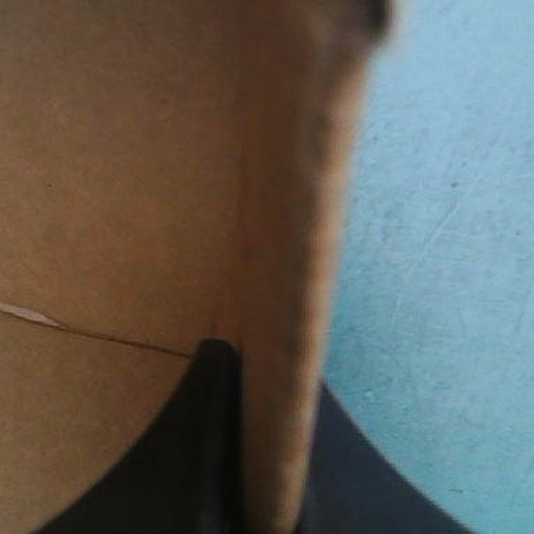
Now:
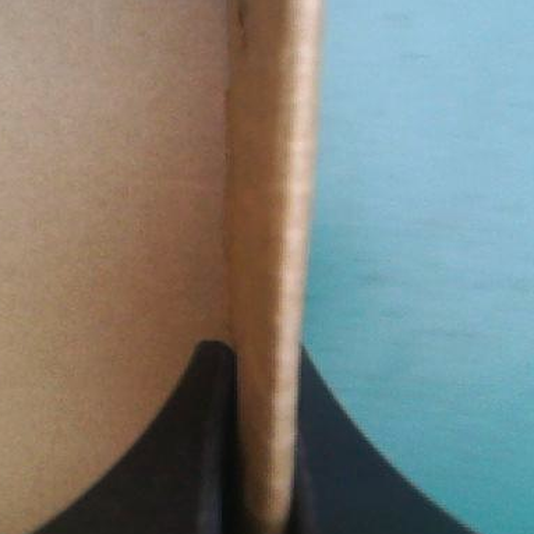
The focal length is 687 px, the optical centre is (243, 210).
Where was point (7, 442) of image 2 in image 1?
[449, 240]
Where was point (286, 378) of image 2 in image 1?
moved
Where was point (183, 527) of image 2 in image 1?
on the gripper
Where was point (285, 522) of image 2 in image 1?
on the gripper
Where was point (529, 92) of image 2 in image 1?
out of view
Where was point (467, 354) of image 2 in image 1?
out of view
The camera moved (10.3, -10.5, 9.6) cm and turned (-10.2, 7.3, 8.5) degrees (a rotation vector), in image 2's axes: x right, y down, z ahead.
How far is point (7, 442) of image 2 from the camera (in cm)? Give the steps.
Same point in image 1: (449, 240)
Lens distortion: small
With the camera's turn undone = (449, 240) rotated by (10.2, -7.3, -8.5) degrees = (352, 94)
Parallax in y = 94 − 442 = -348 px
Pixels from centre = 94 − 210 = -116 px
Depth = (focal length × move down − pixels from centre × move ahead) ÷ parallax = (687 × (-10.5) − (-116) × 9.6) ÷ (-348) = (-7213.5 − (-1113.6)) ÷ (-348) = -6099.9 ÷ (-348) = 17.5 cm
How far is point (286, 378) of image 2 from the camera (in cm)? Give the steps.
Same point in image 1: it moved, so can't triangulate
Depth by eye ≈ 8.5 cm
